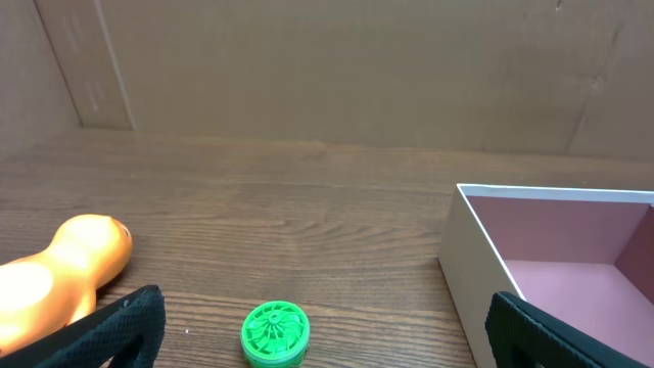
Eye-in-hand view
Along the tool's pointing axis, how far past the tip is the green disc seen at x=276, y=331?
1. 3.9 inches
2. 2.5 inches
1
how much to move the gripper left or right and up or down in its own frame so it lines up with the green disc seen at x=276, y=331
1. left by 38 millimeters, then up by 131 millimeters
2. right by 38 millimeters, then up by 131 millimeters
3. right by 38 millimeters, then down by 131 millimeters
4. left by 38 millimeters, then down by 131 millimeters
4
